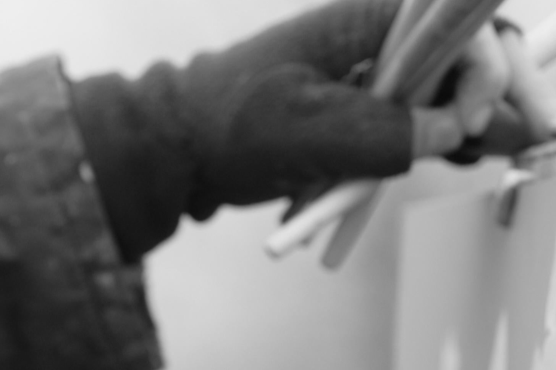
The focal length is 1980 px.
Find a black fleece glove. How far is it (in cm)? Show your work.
Location: (245, 121)
Edge pixels: (96, 173), (377, 53)
Apparent size = √((377 − 96)² + (173 − 53)²) = 306 px
Physical size ≈ 13.0 cm
Depth = focal length × physical size ÷ apparent size = 1980 × 13.0 ÷ 306 = 84.1 cm
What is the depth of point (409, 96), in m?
0.820
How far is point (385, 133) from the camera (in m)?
0.805
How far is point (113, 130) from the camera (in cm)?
85.1
